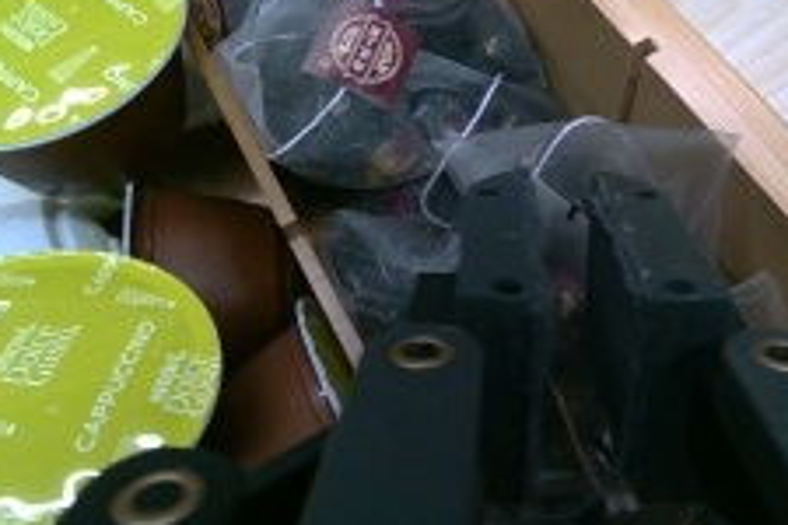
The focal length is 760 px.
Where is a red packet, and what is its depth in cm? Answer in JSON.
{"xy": [365, 47], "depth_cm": 15.8}
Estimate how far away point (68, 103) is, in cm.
12.4
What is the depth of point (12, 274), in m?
0.12
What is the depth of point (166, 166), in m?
0.16
